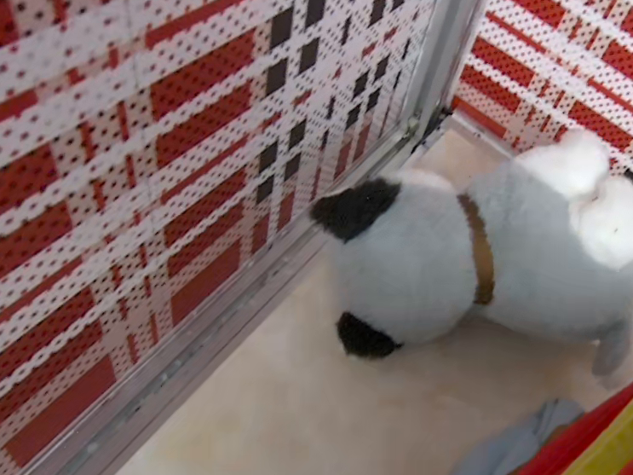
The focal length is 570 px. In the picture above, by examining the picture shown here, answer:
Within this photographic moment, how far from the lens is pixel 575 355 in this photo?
0.446 metres

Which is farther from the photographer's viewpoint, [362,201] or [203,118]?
[362,201]

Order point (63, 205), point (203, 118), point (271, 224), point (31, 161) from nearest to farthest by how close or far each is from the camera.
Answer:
1. point (31, 161)
2. point (63, 205)
3. point (203, 118)
4. point (271, 224)

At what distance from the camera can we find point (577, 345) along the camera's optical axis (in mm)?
450

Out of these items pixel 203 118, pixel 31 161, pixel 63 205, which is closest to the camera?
pixel 31 161

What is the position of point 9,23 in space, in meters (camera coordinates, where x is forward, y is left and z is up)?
(0.227, 0.093, 0.064)

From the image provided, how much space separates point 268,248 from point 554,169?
0.821 feet

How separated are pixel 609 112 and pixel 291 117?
305 mm

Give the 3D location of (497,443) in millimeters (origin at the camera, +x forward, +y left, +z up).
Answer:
(388, -128, -138)

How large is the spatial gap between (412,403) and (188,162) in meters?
0.209

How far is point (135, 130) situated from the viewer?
0.308 meters

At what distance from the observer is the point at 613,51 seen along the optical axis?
468mm

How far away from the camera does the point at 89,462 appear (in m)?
0.407

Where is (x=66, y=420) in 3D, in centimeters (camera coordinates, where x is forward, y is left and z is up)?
(42.4, 14.7, -10.9)

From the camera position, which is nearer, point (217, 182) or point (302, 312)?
point (217, 182)

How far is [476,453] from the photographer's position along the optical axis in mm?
390

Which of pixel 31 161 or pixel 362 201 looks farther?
pixel 362 201

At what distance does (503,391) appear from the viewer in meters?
0.423

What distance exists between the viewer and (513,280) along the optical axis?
385mm

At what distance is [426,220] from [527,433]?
15.9 centimetres

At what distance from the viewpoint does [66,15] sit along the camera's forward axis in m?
0.241

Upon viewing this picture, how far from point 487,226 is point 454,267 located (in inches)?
1.48

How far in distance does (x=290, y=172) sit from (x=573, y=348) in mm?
270
